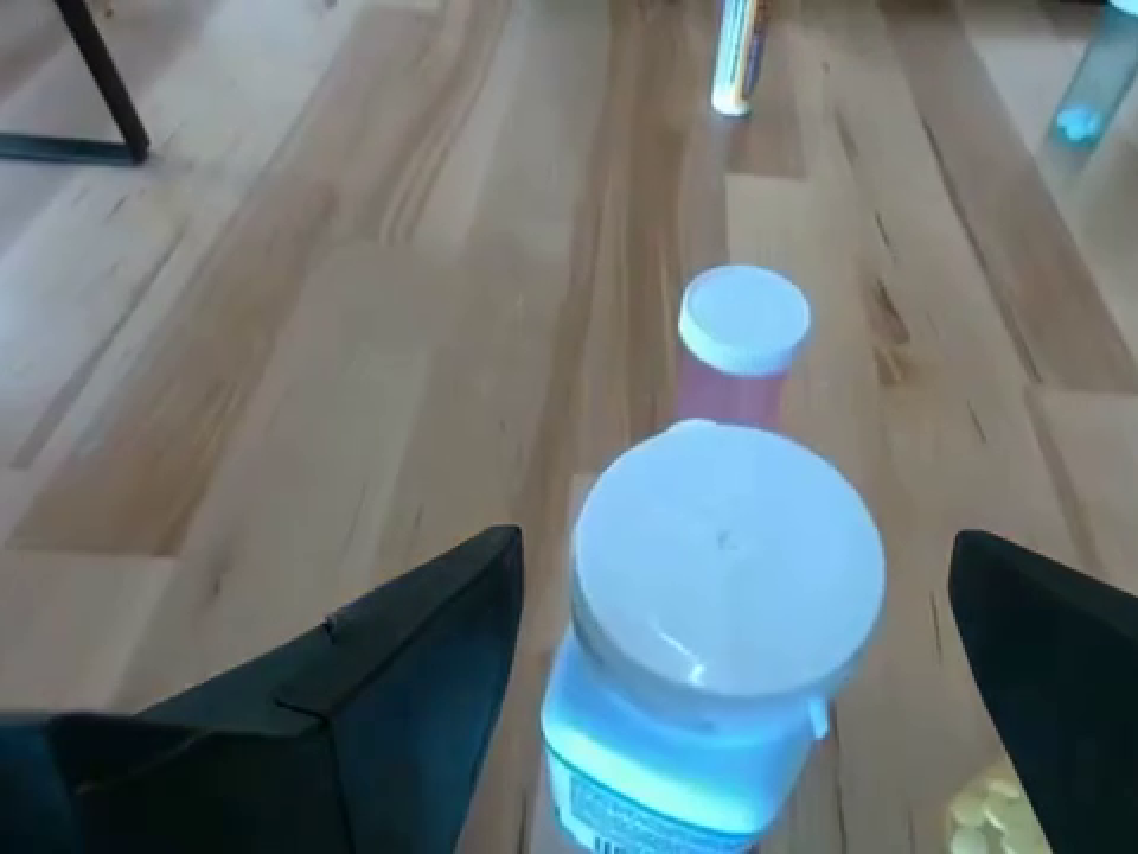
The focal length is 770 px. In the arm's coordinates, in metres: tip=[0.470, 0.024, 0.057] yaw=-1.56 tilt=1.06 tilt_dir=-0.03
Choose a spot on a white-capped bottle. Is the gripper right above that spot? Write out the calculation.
White-capped bottle: pixel (714, 629)
Where the gripper would land: (754, 567)
Offset right in the image ≈ -0.008 m
Offset up in the image ≈ -0.020 m
Image right, in the arm's axes = (cos(yaw), sin(yaw)) = (cos(-1.56), sin(-1.56)) = (0.011, -1.000)
Image up, in the arm's axes = (-sin(yaw), cos(yaw)) = (1.000, 0.011)
Move = offset right × image right + offset up × image up = -0.008 × (0.011, -1.000) + (-0.020) × (1.000, 0.011) = (-0.020, 0.008) m
New position = tip + move = (0.470, 0.024) + (-0.020, 0.008) = (0.450, 0.032) m
Length of the move = √((-0.020)² + 0.008²) = 0.022 m
Lined up (within 0.02 m)? 0.022 ≥ 0.02, so no
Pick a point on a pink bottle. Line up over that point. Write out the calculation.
Pink bottle: pixel (740, 345)
Where the gripper would land: (754, 567)
Offset right in the image ≈ 0.002 m
Offset up in the image ≈ 0.054 m
Image right, in the arm's axes = (cos(yaw), sin(yaw)) = (cos(-1.56), sin(-1.56)) = (0.011, -1.000)
Image up, in the arm's axes = (-sin(yaw), cos(yaw)) = (1.000, 0.011)
Move = offset right × image right + offset up × image up = 0.002 × (0.011, -1.000) + 0.054 × (1.000, 0.011) = (0.054, -0.001) m
New position = tip + move = (0.470, 0.024) + (0.054, -0.001) = (0.524, 0.023) m
Length of the move = √(0.054² + (-0.001)²) = 0.054 m
Lined up already (within 0.02 m)? 0.054 ≥ 0.02, so no
